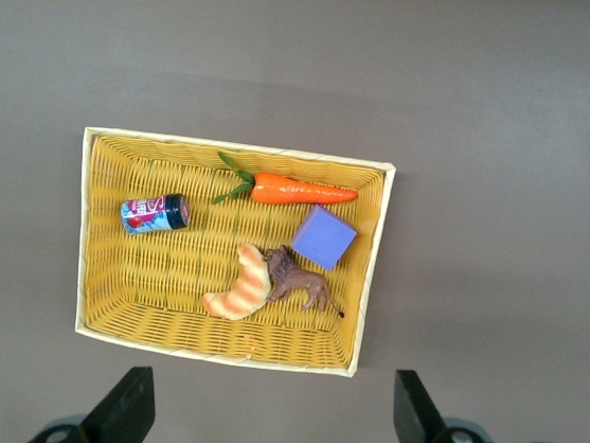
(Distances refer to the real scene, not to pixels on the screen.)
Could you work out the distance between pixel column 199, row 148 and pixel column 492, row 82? 399 millimeters.
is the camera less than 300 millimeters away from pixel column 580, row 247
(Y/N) N.
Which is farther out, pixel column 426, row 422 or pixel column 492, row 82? Pixel column 492, row 82.
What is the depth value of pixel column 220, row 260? 597 millimeters.
